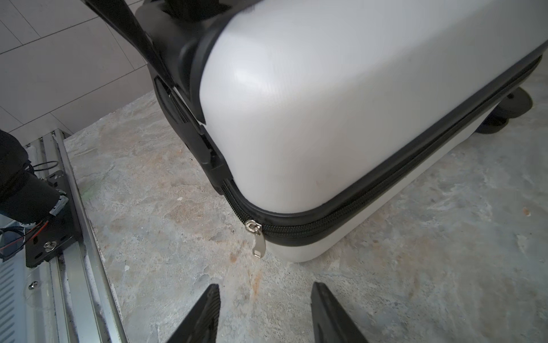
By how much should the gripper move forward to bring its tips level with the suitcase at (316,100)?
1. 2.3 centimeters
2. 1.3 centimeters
1
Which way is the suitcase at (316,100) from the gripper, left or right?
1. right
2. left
1
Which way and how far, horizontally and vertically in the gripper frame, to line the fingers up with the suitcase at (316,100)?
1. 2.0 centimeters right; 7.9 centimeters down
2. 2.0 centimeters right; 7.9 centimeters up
2
